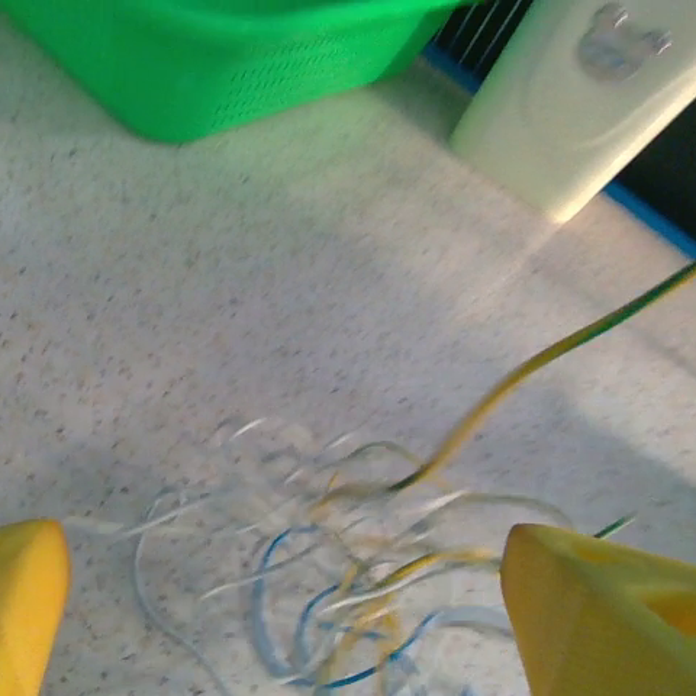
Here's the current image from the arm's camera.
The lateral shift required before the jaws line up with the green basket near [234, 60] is 0.03 meters to the left.
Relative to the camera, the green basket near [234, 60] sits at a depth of 0.28 meters.
